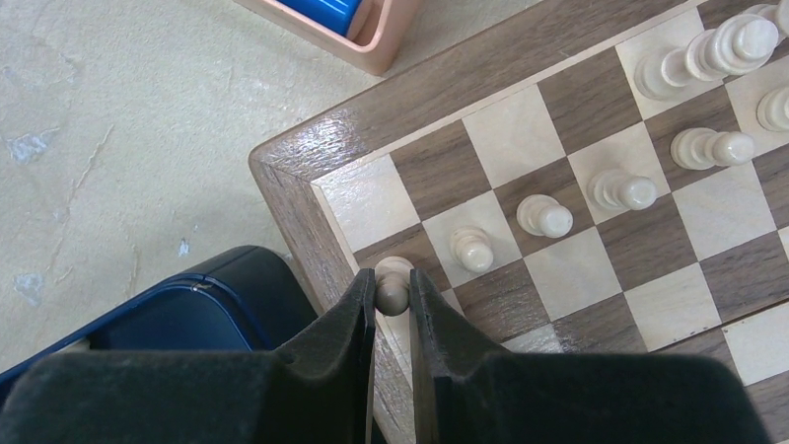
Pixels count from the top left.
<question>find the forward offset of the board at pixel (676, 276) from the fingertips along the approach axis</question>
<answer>Roughly 0.4 in.</answer>
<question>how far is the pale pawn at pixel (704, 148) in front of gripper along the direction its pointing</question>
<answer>1.2 in from the fingertips.</answer>
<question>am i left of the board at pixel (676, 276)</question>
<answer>yes</answer>
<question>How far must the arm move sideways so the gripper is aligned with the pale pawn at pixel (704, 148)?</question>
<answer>4.2 in to the right, roughly.</answer>
